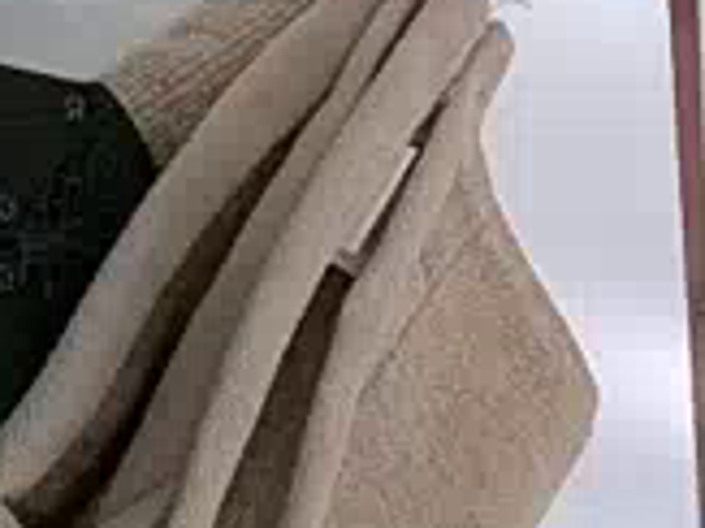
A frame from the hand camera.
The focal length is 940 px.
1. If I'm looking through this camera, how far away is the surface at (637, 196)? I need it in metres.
0.46 m
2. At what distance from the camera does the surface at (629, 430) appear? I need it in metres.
0.51 m
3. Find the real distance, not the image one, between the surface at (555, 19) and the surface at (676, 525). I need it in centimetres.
40 cm
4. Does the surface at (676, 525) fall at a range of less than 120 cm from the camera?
Yes
